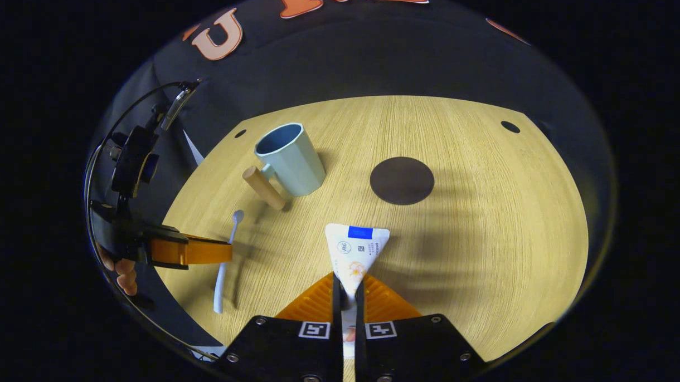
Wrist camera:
> Who's closer to the camera, the spot at 494,177 or the spot at 401,103? Answer in a sentence.
Measured from the camera, the closer of the spot at 494,177 and the spot at 401,103 is the spot at 494,177.
> Can you tell how far the spot at 298,84 is from the camera? Answer in a sentence.
The picture puts the spot at 298,84 at a depth of 44.4cm.
> closer one? the spot at 326,315 / the spot at 310,178
Answer in a sentence.
The spot at 326,315 and the spot at 310,178 differ in depth, and the closer of them is the spot at 326,315.
> Tell me if the spot at 365,162 is farther away than the spot at 324,72. Reply YES or NO.
NO
> Between the spot at 324,72 and the spot at 494,177, what's the distance? Answer in a sentence.
The distance separating the spot at 324,72 and the spot at 494,177 is roughly 49.0cm.
